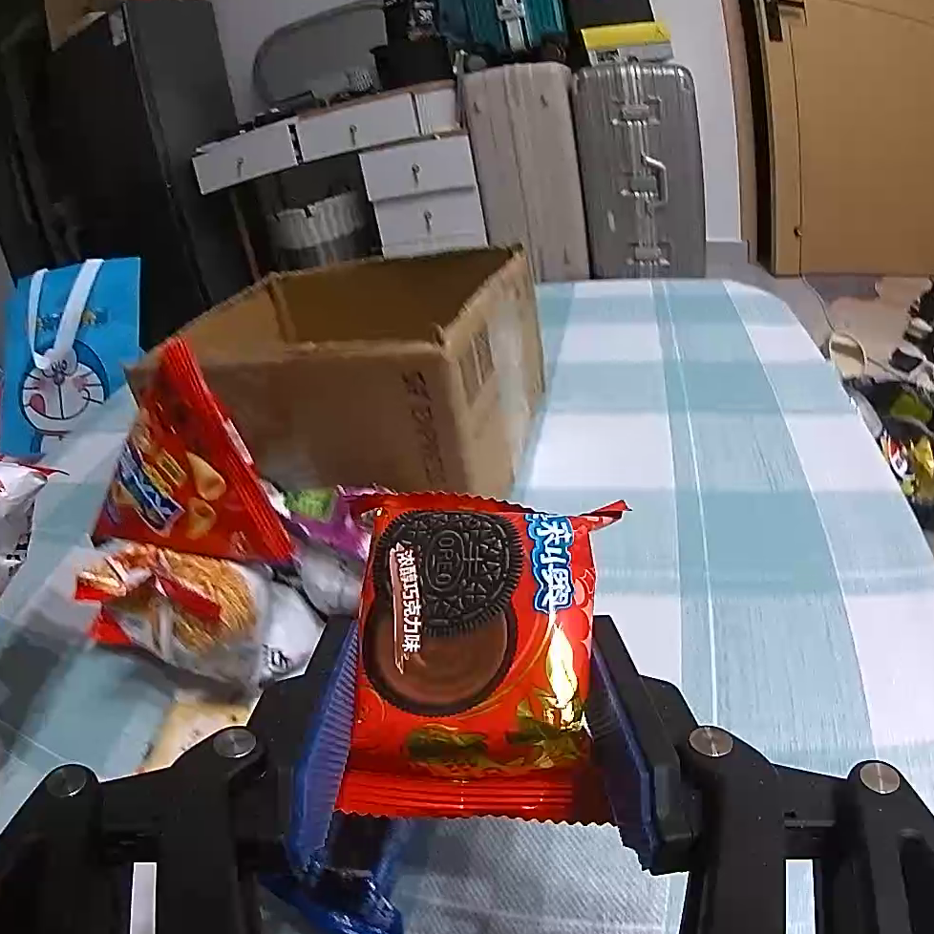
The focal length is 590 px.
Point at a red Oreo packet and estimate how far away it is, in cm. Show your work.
Pixel: (477, 592)
Opposite edges: (359, 650), (589, 664)
Size in pixels = √((589 − 359)² + (664 − 650)²) = 230 px
True size ≈ 4.5 cm
Distance from the camera = focal length × true size / size in pixels = 590 × 4.5 / 230 = 11.5 cm
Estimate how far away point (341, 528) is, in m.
0.224
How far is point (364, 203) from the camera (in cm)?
183.5
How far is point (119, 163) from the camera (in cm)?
167.4
